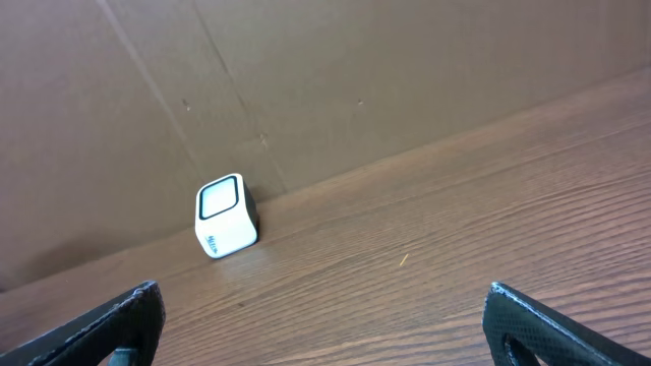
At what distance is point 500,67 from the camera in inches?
21.67

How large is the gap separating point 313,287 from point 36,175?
0.68 m

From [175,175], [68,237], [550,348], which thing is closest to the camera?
[550,348]

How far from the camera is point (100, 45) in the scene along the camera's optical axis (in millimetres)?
568

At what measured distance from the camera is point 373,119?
1.968 ft

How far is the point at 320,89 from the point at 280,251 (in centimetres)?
28.8

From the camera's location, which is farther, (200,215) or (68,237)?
(68,237)

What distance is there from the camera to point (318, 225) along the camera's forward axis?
0.51 metres

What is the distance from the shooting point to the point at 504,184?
42.0cm

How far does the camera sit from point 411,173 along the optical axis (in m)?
0.54

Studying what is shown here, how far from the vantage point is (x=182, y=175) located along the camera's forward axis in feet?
2.19

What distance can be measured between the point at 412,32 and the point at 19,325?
2.892ft

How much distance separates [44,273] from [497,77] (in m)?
1.10

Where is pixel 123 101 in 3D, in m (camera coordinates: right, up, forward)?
(-0.370, 0.150, 0.609)

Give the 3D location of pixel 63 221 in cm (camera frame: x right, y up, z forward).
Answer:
(-58.3, -8.9, 73.5)

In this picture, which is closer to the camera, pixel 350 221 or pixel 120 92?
pixel 350 221

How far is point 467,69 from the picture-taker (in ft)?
1.82
